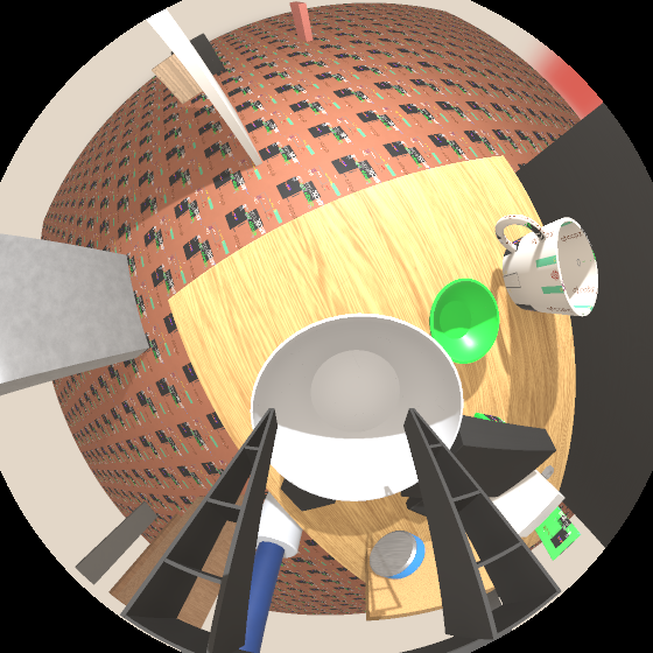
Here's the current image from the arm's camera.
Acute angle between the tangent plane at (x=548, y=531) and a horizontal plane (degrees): 74
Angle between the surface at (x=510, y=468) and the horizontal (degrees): 22
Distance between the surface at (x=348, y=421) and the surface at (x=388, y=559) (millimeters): 249
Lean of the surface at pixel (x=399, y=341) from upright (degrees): 29
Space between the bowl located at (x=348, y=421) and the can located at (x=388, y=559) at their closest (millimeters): 174
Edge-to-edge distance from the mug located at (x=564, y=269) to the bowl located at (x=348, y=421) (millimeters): 128
